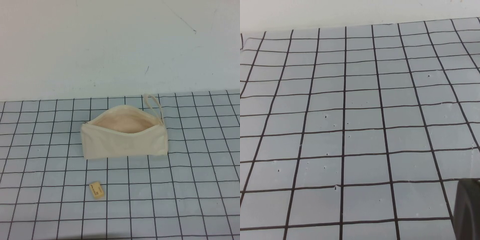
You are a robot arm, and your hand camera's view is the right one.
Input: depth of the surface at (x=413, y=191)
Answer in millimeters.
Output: 291 millimeters
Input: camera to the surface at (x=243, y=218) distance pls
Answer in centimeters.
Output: 28.1 centimeters
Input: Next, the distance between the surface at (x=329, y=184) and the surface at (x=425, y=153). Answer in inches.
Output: 4.3 inches
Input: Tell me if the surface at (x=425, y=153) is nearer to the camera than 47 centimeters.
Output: yes
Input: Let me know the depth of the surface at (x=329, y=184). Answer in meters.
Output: 0.303 meters
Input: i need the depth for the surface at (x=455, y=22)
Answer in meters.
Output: 0.565 meters
